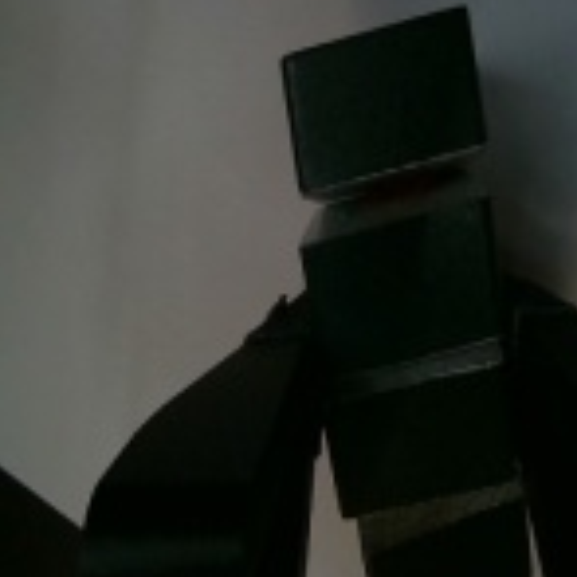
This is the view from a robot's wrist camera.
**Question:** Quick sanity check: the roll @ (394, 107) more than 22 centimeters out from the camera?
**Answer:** no

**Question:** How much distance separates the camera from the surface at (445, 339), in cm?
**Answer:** about 10.9 centimeters

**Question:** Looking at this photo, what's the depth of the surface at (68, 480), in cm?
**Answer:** about 29.8 centimeters

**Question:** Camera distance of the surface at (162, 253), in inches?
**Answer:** about 9.2 inches

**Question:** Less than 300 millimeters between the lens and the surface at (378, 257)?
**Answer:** yes

